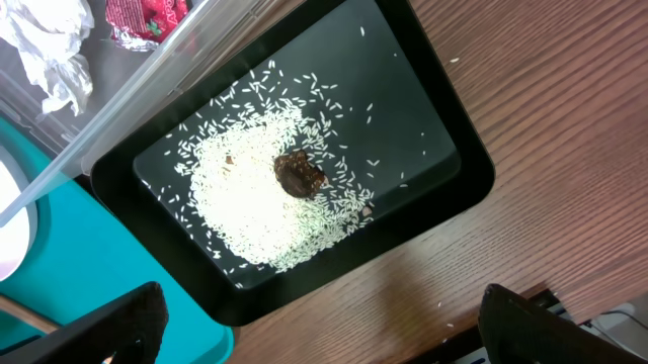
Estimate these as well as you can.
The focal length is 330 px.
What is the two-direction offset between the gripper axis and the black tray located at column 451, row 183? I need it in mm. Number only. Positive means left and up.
[-110, -47]
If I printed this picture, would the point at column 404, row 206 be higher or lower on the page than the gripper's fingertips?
higher
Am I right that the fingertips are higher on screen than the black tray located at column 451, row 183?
no
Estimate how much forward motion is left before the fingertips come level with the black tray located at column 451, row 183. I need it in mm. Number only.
183
